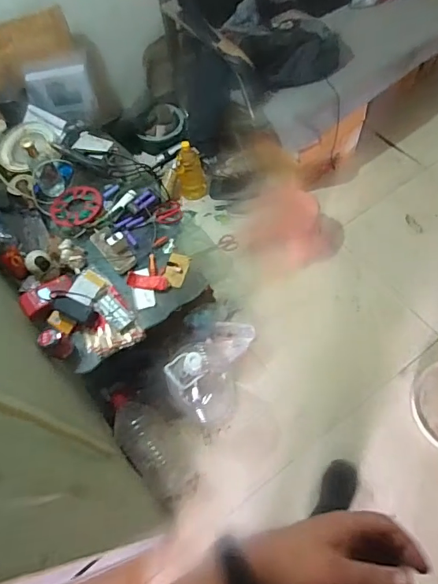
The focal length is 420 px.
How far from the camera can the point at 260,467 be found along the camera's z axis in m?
1.394

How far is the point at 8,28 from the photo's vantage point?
148.1 centimetres

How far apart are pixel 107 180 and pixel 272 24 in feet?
3.227

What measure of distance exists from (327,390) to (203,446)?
1.585ft

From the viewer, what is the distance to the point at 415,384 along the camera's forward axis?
57.94 inches

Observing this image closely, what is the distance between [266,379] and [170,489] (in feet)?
1.592

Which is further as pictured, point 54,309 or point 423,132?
point 423,132

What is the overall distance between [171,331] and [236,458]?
0.508 metres

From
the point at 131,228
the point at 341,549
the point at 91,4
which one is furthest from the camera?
the point at 91,4

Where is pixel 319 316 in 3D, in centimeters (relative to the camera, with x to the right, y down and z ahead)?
(38.3, 9.3, 158.7)

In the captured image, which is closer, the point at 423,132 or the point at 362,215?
the point at 362,215

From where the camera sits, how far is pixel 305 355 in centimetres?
154.5

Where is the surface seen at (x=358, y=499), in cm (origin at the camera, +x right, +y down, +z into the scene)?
(45.0, 67.0, 134.8)

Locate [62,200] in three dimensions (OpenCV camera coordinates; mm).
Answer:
(-545, -319, 1458)

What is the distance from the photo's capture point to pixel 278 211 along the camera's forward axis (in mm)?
1679

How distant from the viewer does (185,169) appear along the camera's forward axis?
73.10 inches

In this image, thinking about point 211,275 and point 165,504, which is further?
point 211,275

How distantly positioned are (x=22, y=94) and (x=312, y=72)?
3.674 feet

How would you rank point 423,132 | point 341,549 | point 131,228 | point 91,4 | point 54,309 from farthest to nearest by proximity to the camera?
1. point 423,132
2. point 91,4
3. point 131,228
4. point 54,309
5. point 341,549

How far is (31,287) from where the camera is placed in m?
1.310

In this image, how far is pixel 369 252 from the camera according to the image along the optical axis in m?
1.805

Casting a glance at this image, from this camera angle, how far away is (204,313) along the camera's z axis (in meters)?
1.584

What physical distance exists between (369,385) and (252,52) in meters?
1.291
